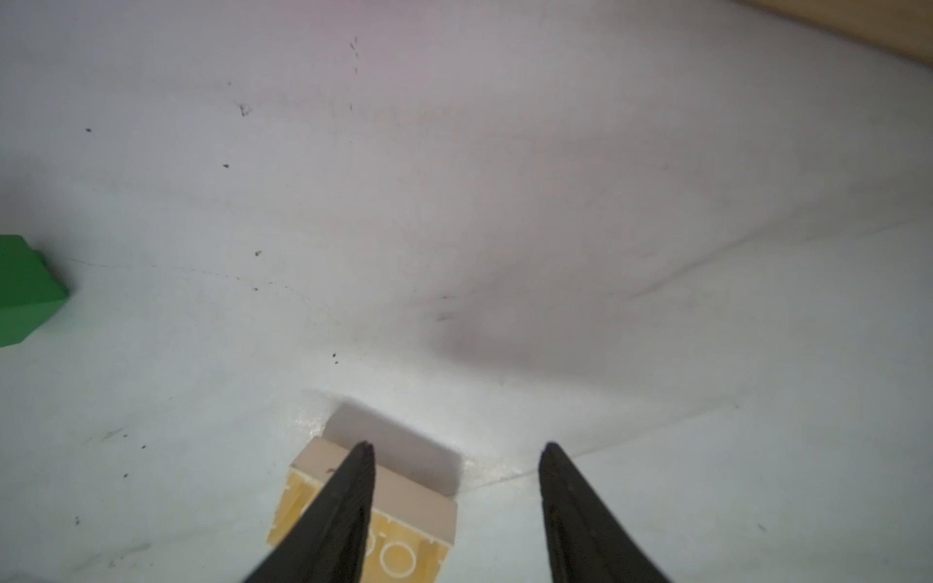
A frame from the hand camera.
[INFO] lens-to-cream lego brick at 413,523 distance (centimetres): 12
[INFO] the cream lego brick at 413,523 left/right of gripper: left
